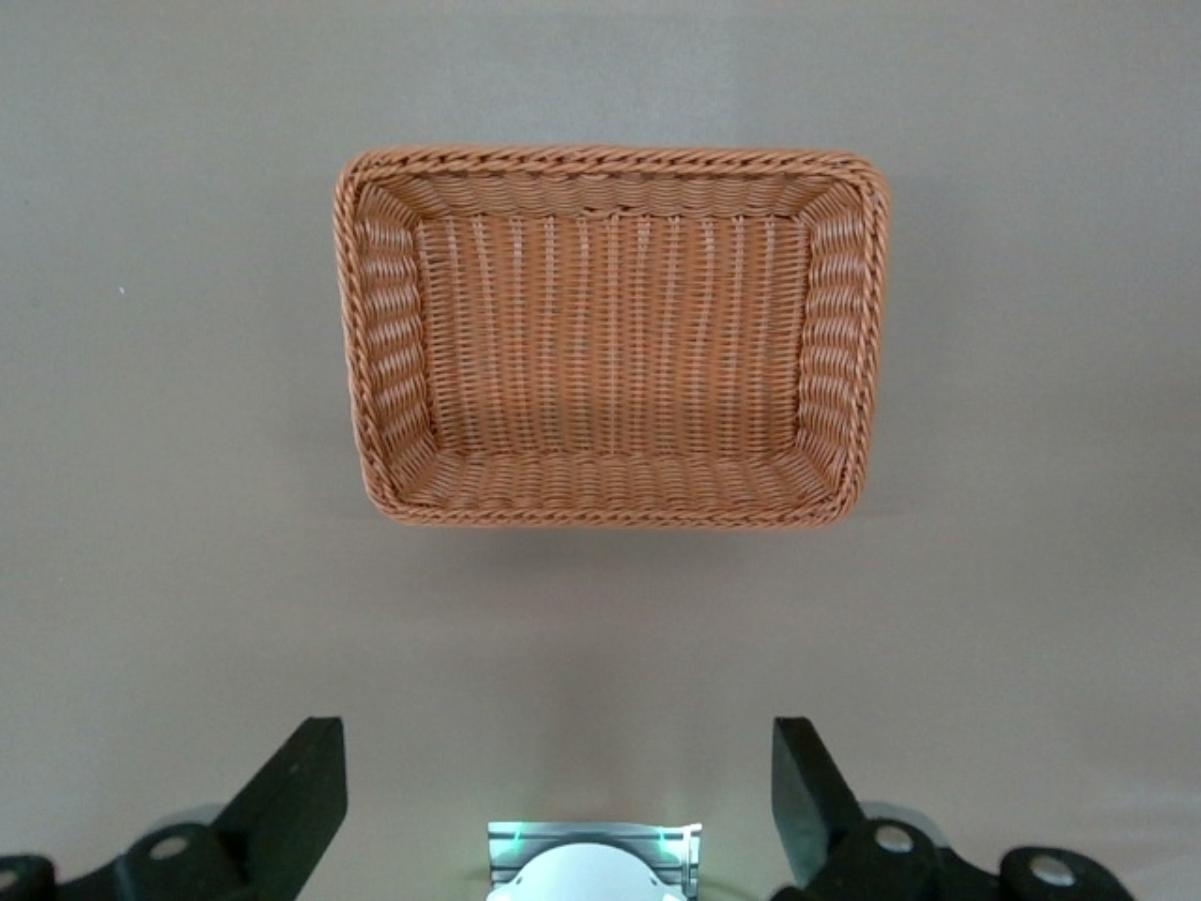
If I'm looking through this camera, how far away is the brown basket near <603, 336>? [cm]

52.3 cm

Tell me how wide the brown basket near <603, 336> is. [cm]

24.1 cm

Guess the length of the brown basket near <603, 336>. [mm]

341 mm

